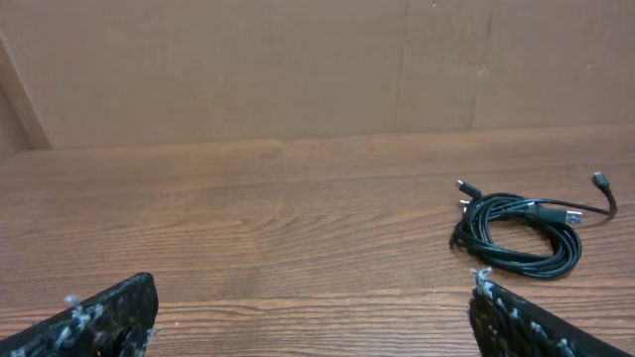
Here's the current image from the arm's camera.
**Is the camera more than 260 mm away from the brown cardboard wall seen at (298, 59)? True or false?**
true

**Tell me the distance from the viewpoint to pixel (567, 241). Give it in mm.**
about 323 mm

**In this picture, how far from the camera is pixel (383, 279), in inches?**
about 12.3 in

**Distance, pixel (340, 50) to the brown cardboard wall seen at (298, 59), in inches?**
about 3.0 in

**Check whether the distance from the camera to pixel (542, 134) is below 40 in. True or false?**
true

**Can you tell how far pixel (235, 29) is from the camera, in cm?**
about 53.2 cm

